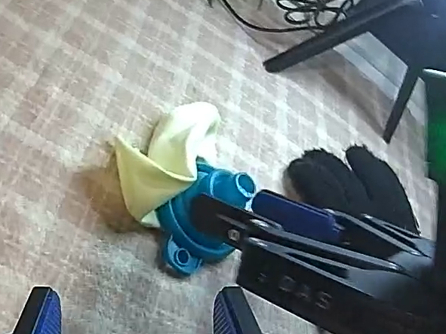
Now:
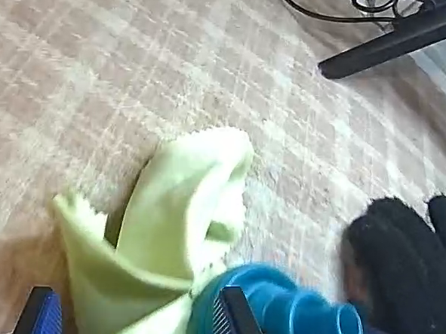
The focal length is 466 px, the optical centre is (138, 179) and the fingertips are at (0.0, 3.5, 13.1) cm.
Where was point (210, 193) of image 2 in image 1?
[196, 140]
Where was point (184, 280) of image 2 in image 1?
[189, 177]
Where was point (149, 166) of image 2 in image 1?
[159, 126]
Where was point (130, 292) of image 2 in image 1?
[161, 183]
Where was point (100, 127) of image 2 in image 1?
[127, 105]
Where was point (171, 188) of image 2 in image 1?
[175, 135]
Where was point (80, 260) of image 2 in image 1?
[131, 166]
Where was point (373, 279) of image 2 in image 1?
[305, 196]
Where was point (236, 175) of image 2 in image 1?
[210, 131]
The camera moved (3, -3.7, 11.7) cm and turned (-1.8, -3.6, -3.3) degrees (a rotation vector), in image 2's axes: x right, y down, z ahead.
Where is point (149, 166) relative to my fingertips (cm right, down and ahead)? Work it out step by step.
Same point in image 1: (159, 126)
Lens distortion: small
Without the rotation = (159, 126) rotated by (1.8, 3.6, 3.3) degrees = (192, 113)
Parallax in y = 113 - 166 = -53 px
Pixels from centre = 113 - 179 = -66 px
Depth = (focal length · move down - pixels from centre · move ahead) / parallax = (466 · (-3.7) - (-66) · 11.7) / (-53) = (-1724.2 - (-772.2)) / (-53) = -952 / (-53) = 18.0 cm
Right of the camera = (x - centre x) · depth / focal length = (149 - 138) · 18.0 / 466 = 0.4 cm
Down from the camera = (y - centre y) · depth / focal length = (166 - 179) · 18.0 / 466 = -0.5 cm
From the fingertips = (right, down, depth) - fingertips = (0.4, -0.5, 18.0) - (0.0, 3.5, 13.1) = (0.4, -4.0, 4.9) cm
Between the fingers? no
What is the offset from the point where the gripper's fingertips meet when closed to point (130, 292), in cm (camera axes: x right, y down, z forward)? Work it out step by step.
Same point in image 1: (161, 183)
Lens distortion: small
Without the rotation = (161, 183) rotated by (1.8, 3.6, 3.3) degrees = (191, 171)
Parallax in y = 171 - 292 = -121 px
Pixels from centre = 171 - 179 = -8 px
Depth = (focal length · move down - pixels from centre · move ahead) / parallax = (466 · (-3.7) - (-8) · 11.7) / (-121) = (-1724.2 - (-93.6)) / (-121) = -1630.6 / (-121) = 13.5 cm
Right of the camera = (x - centre x) · depth / focal length = (130 - 138) · 13.5 / 466 = -0.2 cm
Down from the camera = (y - centre y) · depth / focal length = (292 - 179) · 13.5 / 466 = 3.3 cm
From the fingertips = (right, down, depth) - fingertips = (-0.2, 3.3, 13.5) - (0.0, 3.5, 13.1) = (-0.2, -0.2, 0.4) cm
Between the fingers? yes
